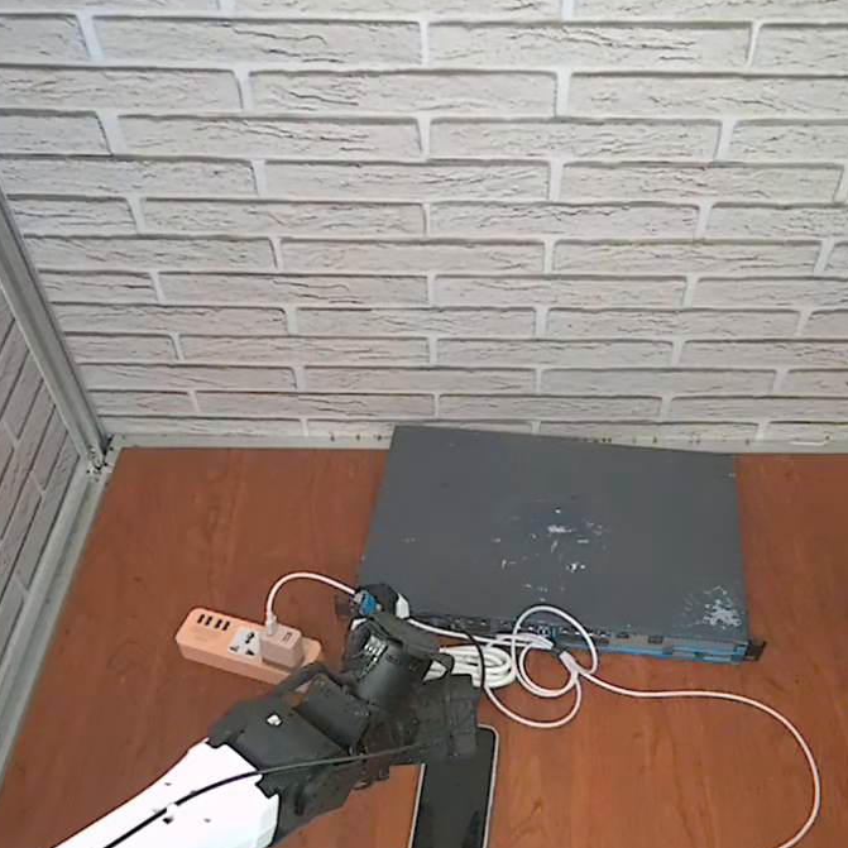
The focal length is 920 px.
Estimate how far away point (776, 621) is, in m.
1.06
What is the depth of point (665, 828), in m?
0.91
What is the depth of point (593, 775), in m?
0.94
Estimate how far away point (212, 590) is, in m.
1.08
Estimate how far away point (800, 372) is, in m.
1.18
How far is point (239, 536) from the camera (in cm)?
113.8
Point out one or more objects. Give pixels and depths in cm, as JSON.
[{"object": "smartphone with green case", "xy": [454, 819], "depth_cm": 108.5}]
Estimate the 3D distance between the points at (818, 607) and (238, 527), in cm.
70.9
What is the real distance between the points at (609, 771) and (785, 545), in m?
0.39
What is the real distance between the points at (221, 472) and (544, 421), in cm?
43.5
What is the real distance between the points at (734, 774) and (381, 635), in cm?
48.6
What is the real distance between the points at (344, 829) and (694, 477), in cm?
59.9
